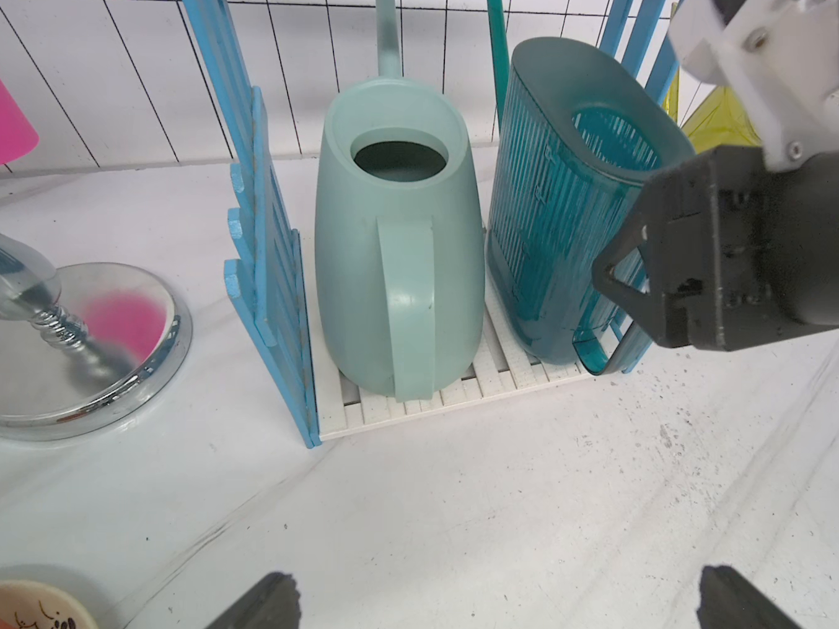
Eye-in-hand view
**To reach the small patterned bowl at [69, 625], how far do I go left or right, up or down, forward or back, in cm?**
left 23.0 centimetres; down 14.8 centimetres; forward 8.0 centimetres

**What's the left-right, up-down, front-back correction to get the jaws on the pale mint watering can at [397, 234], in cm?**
left 4.1 centimetres; up 4.0 centimetres; forward 15.1 centimetres

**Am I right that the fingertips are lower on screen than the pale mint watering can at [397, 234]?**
yes

